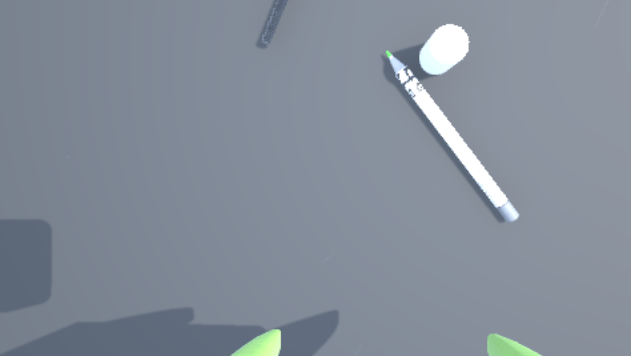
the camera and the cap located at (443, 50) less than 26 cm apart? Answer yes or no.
yes

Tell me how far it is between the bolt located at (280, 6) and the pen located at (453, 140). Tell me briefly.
I get 12.7 cm.

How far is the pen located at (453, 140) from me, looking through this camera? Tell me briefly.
It's 22.9 cm away.

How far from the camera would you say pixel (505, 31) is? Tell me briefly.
About 22.9 cm from the camera.

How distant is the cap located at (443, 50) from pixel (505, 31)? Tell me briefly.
Somewhere around 5.6 cm.

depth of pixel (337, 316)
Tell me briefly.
The depth is 25.2 cm.

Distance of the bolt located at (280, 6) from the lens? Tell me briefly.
Maybe 23.2 cm.

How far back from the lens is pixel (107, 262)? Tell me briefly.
The camera is 26.1 cm from pixel (107, 262).

